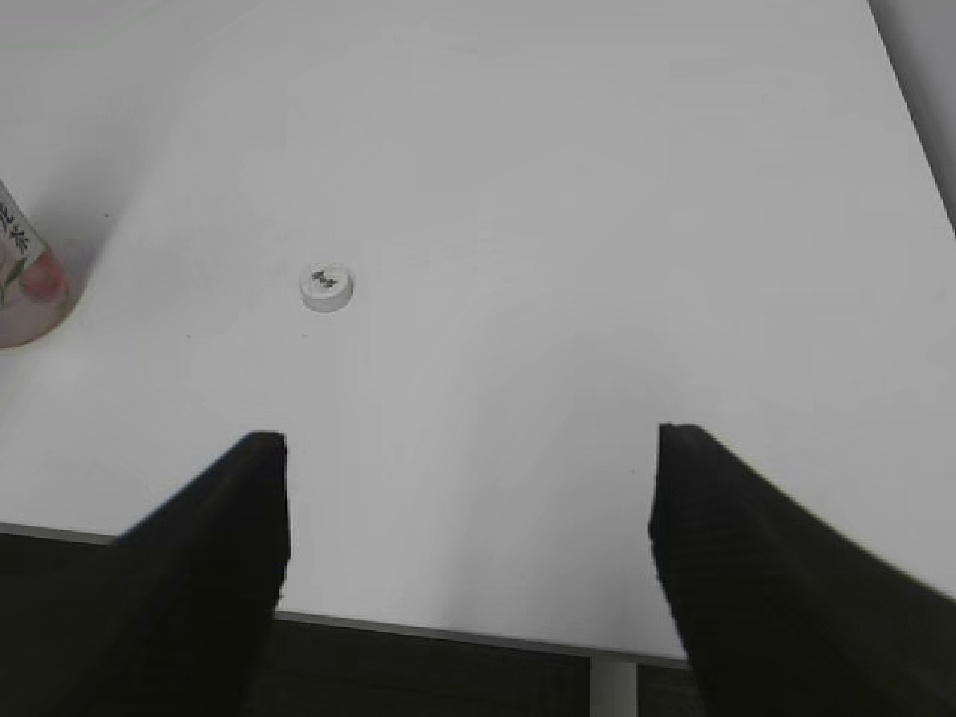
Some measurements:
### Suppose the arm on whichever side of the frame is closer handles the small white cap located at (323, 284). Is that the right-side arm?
no

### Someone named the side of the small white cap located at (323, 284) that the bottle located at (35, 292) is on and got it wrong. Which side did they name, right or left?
right

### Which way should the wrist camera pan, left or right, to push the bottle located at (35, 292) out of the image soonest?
right

